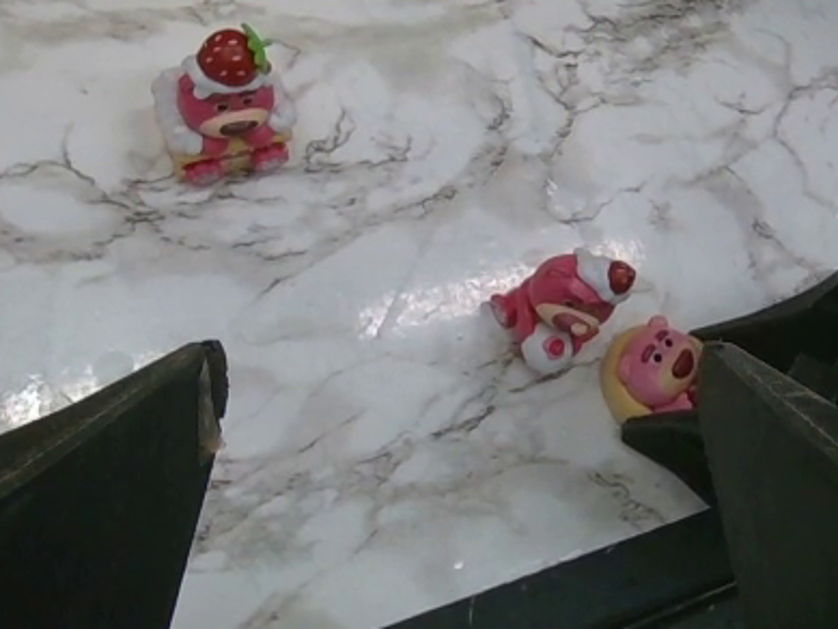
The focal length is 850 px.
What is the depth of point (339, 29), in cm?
39.7
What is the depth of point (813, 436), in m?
0.098
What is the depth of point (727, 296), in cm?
42.7
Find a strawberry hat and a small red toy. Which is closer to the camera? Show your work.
Strawberry hat: pixel (233, 63), depth ≈ 30.2 cm
Small red toy: pixel (554, 313), depth ≈ 34.7 cm
Comparison: 30.2 < 34.7
Closer to the camera: strawberry hat
